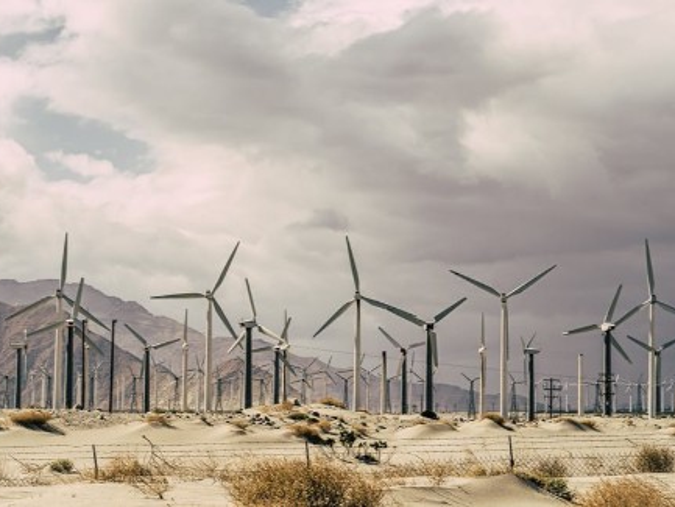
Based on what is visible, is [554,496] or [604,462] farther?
[604,462]

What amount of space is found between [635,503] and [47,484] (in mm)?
20381

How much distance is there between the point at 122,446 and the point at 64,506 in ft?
144

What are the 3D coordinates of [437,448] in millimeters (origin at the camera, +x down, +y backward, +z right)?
(13605, -78050, 6943)

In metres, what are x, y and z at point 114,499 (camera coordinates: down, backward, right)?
(6.86, -30.72, -6.20)

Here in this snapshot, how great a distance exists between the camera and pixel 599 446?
78.3m

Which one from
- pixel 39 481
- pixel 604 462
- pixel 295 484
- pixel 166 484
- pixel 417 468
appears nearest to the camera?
pixel 295 484

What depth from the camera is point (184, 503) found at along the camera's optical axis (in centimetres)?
3077

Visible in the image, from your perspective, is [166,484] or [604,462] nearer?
[166,484]

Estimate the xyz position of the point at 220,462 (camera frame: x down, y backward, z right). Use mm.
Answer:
(11302, -59919, -6318)

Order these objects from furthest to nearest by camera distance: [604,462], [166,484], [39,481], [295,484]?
[604,462], [39,481], [166,484], [295,484]

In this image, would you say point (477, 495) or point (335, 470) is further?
point (477, 495)

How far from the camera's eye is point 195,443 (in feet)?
249

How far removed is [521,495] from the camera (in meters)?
37.3

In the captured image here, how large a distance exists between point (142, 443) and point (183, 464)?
19.0 meters

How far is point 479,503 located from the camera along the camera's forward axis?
35665mm

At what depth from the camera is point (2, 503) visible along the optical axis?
101ft

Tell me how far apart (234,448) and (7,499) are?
136 ft

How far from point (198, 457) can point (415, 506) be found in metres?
32.5

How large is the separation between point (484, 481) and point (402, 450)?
121ft

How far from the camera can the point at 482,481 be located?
125 feet

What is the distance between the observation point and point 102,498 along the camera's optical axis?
102 feet

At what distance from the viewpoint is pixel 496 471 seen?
135ft
